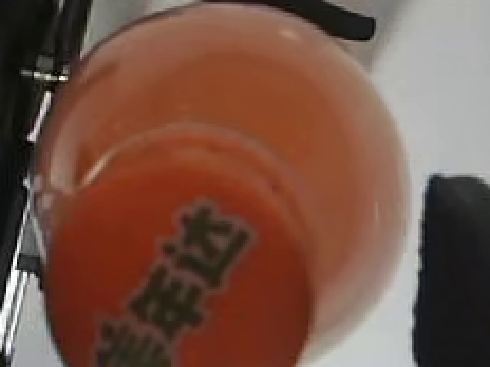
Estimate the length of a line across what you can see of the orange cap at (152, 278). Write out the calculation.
Actual size ≈ 2.8 cm
Opposite edges: (47, 278), (309, 278)
Size in pixels = 309 - 47 = 262 px
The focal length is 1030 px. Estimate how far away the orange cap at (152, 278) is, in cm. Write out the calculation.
Distance = focal length × actual size / size in pixels = 1030 × 2.8 / 262 = 11.0 cm
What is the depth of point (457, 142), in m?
0.334
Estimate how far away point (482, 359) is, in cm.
10.0
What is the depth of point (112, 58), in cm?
16.3
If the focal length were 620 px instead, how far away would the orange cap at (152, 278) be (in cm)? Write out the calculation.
Distance = focal length × actual size / size in pixels = 620 × 2.8 / 262 = 6.6 cm
